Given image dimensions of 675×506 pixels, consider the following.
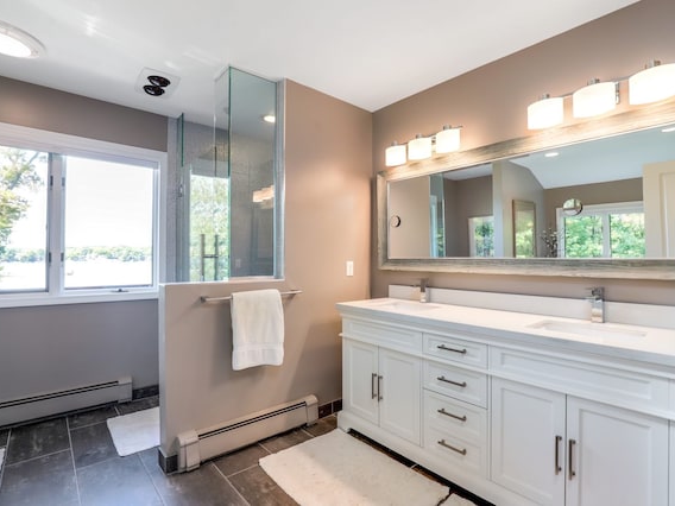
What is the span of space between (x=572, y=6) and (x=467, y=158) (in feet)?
3.00

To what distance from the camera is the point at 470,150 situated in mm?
2343

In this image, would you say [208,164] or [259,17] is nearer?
[259,17]

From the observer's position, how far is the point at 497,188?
2238 mm

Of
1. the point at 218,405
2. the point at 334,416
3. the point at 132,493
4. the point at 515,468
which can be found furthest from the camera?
the point at 334,416

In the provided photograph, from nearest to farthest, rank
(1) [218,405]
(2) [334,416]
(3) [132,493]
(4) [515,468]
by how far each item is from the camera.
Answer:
(4) [515,468]
(3) [132,493]
(1) [218,405]
(2) [334,416]

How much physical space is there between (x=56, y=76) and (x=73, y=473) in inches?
98.6

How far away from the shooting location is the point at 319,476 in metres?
1.91

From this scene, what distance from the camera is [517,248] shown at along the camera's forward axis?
6.92 ft

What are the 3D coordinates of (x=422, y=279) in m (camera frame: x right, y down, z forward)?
(0.62, 0.19, 2.59)

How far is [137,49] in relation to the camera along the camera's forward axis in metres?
2.18

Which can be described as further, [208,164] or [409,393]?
[208,164]

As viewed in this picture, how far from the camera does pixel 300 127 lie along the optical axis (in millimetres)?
2606

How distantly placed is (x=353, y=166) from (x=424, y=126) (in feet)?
2.10

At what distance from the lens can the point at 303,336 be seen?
2.63m

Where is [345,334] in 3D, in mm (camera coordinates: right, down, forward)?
(58, 563, 2475)

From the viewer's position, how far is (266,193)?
251 cm

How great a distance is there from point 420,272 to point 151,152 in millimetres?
2496

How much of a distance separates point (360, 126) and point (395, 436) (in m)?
2.32

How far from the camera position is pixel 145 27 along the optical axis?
1.98 meters

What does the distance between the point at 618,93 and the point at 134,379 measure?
3.86 meters

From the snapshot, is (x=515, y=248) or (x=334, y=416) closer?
(x=515, y=248)

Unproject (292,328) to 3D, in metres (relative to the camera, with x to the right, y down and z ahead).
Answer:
(-0.31, 0.54, 2.57)
